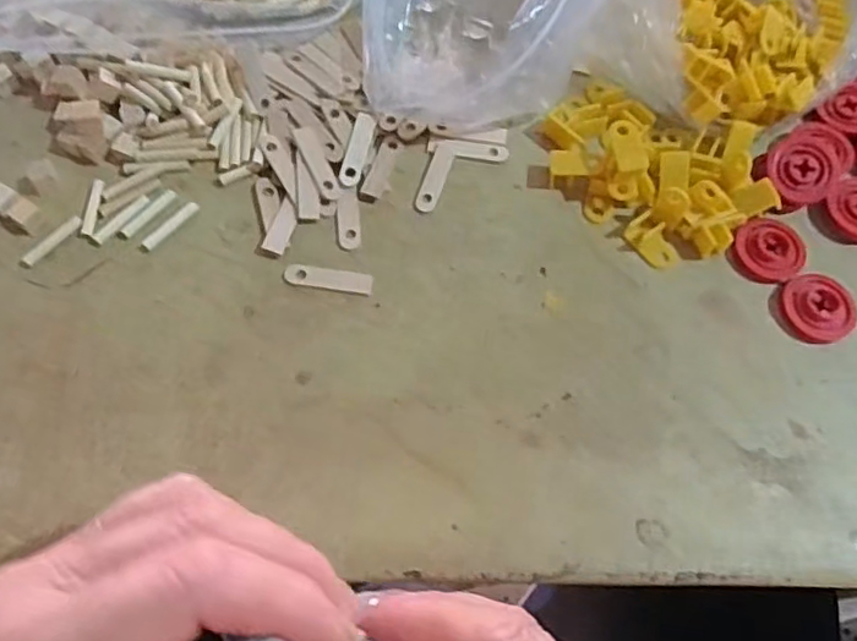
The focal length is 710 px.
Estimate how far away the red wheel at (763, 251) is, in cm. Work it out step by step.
Edges: (730, 251), (806, 251)
Physical span ~ 3.5 cm
Span in pixels = 806 - 730 = 76 px
Distance from the camera = focal length * physical span / span in pixels = 710 * 3.5 / 76 = 32.7 cm
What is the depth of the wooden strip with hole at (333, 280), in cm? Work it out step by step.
Edges: (283, 273), (373, 285)
Physical span ~ 4.0 cm
Span in pixels = sqrt((373 - 283)**2 + (285 - 273)**2) = 91 px
Distance from the camera = focal length * physical span / span in pixels = 710 * 4.0 / 91 = 31.2 cm
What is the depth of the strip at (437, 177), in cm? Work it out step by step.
Edges: (449, 142), (421, 212)
Physical span ~ 3.6 cm
Span in pixels = sqrt((449 - 421)**2 + (212 - 142)**2) = 75 px
Distance from the camera = focal length * physical span / span in pixels = 710 * 3.6 / 75 = 34.1 cm
